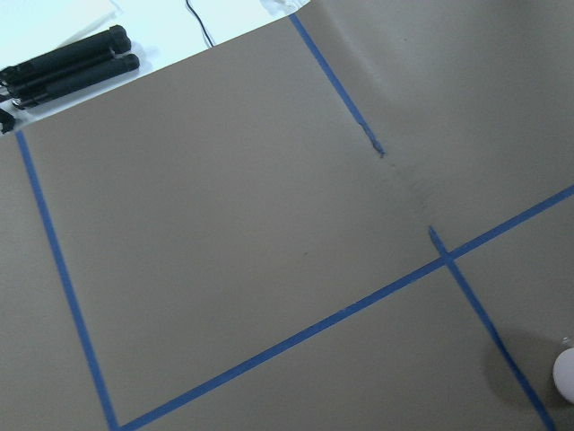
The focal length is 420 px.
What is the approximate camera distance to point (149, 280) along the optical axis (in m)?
0.482

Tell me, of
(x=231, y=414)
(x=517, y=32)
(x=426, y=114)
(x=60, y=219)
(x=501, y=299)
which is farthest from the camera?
(x=517, y=32)

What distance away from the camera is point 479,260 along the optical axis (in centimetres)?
48.2

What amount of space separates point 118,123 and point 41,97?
19.7cm

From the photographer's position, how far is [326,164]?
0.523m

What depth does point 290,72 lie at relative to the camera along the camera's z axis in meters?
0.565

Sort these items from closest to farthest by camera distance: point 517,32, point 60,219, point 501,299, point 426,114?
point 501,299
point 60,219
point 426,114
point 517,32

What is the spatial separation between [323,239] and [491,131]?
0.852ft

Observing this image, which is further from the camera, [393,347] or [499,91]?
[499,91]

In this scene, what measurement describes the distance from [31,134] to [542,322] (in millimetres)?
659

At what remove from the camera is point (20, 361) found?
1.498 ft

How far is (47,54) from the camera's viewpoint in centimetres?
63.8

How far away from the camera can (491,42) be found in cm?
57.4

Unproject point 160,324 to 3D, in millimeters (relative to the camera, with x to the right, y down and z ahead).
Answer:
(-141, 119, 467)

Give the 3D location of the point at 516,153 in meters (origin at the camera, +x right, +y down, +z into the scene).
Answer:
(0.287, -0.081, 0.523)

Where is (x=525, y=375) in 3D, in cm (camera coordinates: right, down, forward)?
(25.4, 16.9, 44.4)

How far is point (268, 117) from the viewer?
21.43 inches

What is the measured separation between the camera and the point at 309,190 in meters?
0.512

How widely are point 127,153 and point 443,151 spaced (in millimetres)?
400

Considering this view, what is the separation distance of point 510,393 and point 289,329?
24.3 cm

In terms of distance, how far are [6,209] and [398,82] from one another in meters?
0.525

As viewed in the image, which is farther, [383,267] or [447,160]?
[447,160]

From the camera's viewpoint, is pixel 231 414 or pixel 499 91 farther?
pixel 499 91
